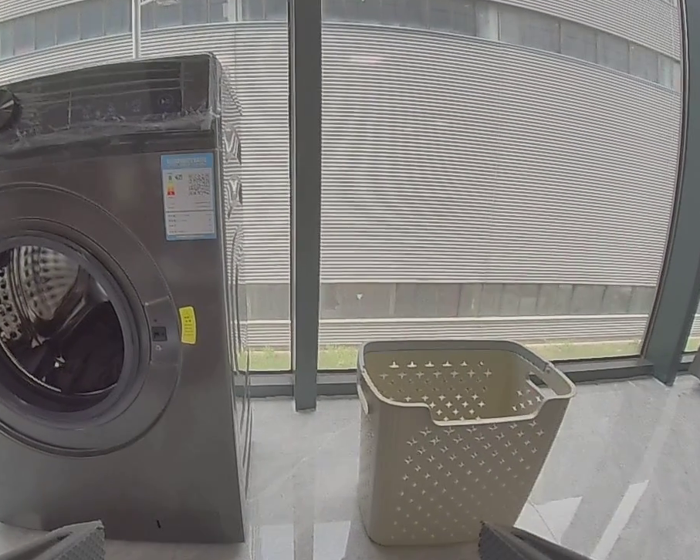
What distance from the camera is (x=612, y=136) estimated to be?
4.024ft

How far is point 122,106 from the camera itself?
16.76 inches

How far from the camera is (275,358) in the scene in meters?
1.219

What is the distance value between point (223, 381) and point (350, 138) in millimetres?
764

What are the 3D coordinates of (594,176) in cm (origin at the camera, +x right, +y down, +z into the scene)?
(81.6, -35.3, 125.1)

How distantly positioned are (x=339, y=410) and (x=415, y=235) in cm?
56.3

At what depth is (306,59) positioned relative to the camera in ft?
3.002

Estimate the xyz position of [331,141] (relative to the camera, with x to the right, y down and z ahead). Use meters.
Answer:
(-0.043, -0.371, 1.060)

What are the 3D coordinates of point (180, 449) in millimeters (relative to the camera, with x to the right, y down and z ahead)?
(-266, 269, 566)

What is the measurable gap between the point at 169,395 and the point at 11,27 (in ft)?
4.029

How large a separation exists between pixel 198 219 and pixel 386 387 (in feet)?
1.772

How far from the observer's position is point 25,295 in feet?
1.692

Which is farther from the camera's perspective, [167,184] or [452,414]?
[452,414]

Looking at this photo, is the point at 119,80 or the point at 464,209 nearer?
the point at 119,80

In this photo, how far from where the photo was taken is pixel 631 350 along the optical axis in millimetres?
1515

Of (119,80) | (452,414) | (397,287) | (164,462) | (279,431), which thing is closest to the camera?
(119,80)

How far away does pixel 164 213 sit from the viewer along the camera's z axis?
473mm

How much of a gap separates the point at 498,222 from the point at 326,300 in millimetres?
578

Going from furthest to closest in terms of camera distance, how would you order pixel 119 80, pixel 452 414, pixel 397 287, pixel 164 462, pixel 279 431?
pixel 397 287, pixel 279 431, pixel 452 414, pixel 164 462, pixel 119 80

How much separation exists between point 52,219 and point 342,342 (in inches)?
36.57

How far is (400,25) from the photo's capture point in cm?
100.2

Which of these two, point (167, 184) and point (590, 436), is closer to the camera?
point (167, 184)

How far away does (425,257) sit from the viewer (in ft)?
3.967
